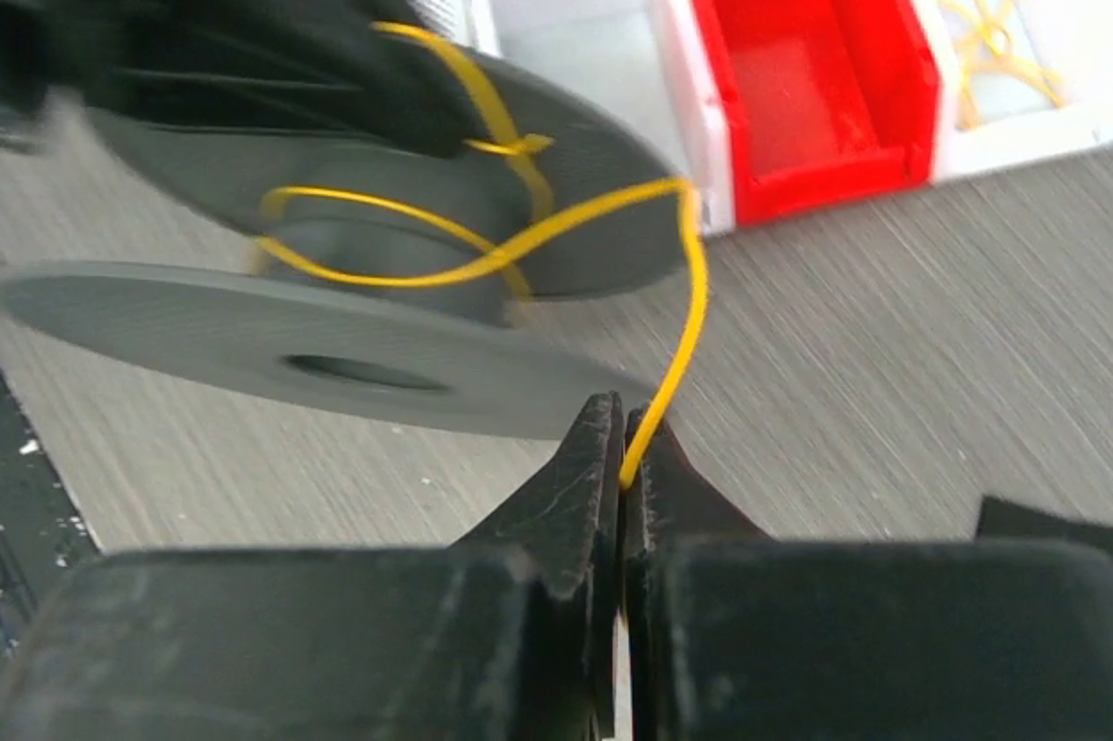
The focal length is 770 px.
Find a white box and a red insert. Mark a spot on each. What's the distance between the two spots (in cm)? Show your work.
White box: at (1076, 20), depth ≈ 46.7 cm
Red insert: at (825, 72), depth ≈ 50.2 cm
Gap across the image ≈ 14.7 cm
Depth gap = 50.2 - 46.7 = 3.5 cm
Straight-line distance = sqrt(gap across the image^2 + depth gap^2) = sqrt(14.7^2 + 3.5^2) = 15.1 cm
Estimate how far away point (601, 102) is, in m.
0.50
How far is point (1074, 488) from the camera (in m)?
0.45
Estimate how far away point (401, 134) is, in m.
0.20
